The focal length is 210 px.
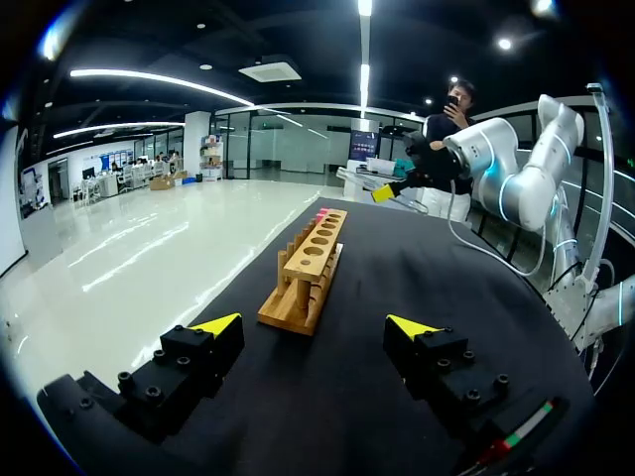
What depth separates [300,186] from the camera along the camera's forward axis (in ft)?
16.363

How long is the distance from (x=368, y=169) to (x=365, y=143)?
2.033m

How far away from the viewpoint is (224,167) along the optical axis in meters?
5.708

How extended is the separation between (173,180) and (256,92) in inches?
135.47

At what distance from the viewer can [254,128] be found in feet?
17.490

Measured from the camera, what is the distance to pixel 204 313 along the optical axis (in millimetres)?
234

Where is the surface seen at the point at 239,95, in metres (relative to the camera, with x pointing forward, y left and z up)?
(4.005, 2.084, 3.686)

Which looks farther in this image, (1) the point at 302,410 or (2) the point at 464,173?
(2) the point at 464,173

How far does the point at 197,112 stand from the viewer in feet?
15.014

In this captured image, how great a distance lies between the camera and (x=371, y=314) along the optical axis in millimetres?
267

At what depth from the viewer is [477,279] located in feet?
1.203

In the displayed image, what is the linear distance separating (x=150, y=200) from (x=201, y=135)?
2569 mm

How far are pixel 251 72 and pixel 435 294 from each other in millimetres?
4249

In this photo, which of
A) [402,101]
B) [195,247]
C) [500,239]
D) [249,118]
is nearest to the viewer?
[195,247]

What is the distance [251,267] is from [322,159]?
5847 millimetres

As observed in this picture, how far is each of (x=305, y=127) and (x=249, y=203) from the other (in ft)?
10.265

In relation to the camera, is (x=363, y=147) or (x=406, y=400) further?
(x=363, y=147)

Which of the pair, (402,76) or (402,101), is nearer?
(402,76)

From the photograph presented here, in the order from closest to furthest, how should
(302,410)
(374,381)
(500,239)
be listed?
(302,410) → (374,381) → (500,239)

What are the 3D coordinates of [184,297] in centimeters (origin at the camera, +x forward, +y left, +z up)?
(135.3, 109.6, -43.5)

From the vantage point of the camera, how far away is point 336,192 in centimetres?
460.1

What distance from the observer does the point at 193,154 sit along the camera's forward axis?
5087 millimetres

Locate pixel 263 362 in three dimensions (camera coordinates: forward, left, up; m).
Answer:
(0.183, 0.061, -0.124)
